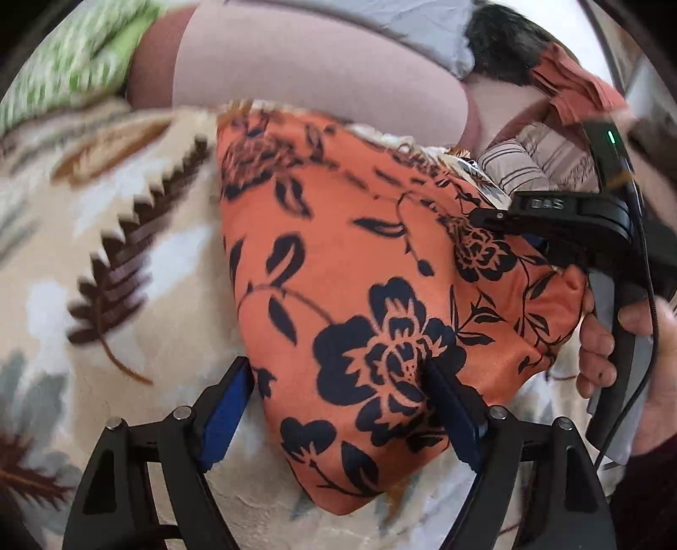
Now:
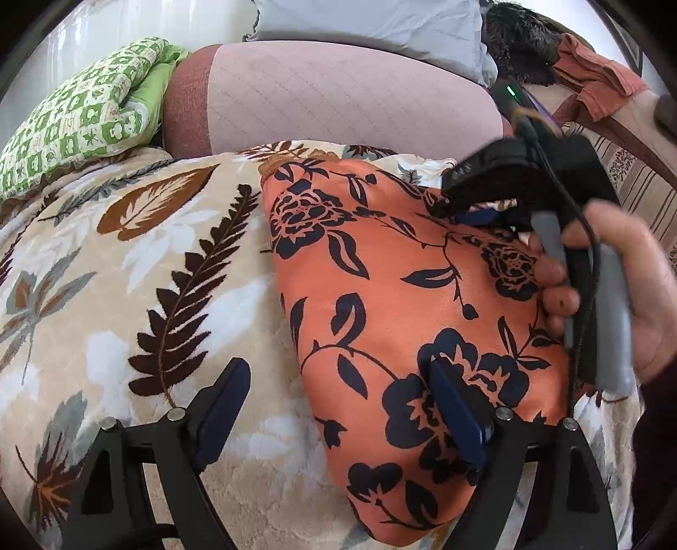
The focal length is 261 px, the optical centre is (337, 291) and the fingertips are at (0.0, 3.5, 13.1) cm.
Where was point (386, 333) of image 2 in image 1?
[324, 275]
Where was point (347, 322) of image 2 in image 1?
[283, 262]
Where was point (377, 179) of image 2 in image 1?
[335, 132]
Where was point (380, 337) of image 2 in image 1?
[317, 279]
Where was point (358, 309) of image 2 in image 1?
[296, 250]
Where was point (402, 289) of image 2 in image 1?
[347, 233]
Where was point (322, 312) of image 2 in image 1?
[259, 251]
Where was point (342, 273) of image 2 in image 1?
[285, 213]
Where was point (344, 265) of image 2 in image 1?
[288, 206]
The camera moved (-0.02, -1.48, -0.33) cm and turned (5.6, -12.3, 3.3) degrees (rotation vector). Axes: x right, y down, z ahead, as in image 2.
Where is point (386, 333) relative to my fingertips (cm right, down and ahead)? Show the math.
In image 1: (324, 275)
Lens distortion: small
With the camera's turn undone = (324, 275) rotated by (-5.6, 12.3, -3.3) degrees = (380, 300)
Parallax in y = 300 - 333 = -33 px
Pixels from centre = 300 - 291 = 9 px
Depth = (focal length * move down - pixels from centre * move ahead) / parallax = (261 * (-1.48) - 9 * (-0.33)) / (-33) = (-386.28 - (-2.97)) / (-33) = -383.31 / (-33) = 11.6 cm
Right of the camera = (x - centre x) * depth / focal length = (386 - 337) * 11.6 / 261 = 2.2 cm
Down from the camera = (y - centre y) * depth / focal length = (333 - 291) * 11.6 / 261 = 1.9 cm
From the fingertips = (right, down, depth) - fingertips = (2.2, 1.9, 11.6) - (0.0, 3.5, 13.1) = (2.2, -1.6, -1.5) cm
Between the fingers? no
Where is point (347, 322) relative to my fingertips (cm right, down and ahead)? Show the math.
In image 1: (283, 262)
Lens distortion: small
With the camera's turn undone = (283, 262) rotated by (-5.6, 12.3, -3.3) degrees = (339, 290)
Parallax in y = 290 - 322 = -32 px
Pixels from centre = 290 - 291 = -1 px
Depth = (focal length * move down - pixels from centre * move ahead) / parallax = (261 * (-1.48) - (-1) * (-0.33)) / (-32) = (-386.28 - 0.33) / (-32) = -386.61 / (-32) = 12.1 cm
Right of the camera = (x - centre x) * depth / focal length = (347 - 337) * 12.1 / 261 = 0.5 cm
Down from the camera = (y - centre y) * depth / focal length = (322 - 291) * 12.1 / 261 = 1.4 cm
From the fingertips = (right, down, depth) - fingertips = (0.5, 1.4, 12.1) - (0.0, 3.5, 13.1) = (0.5, -2.1, -1.0) cm
Between the fingers? no
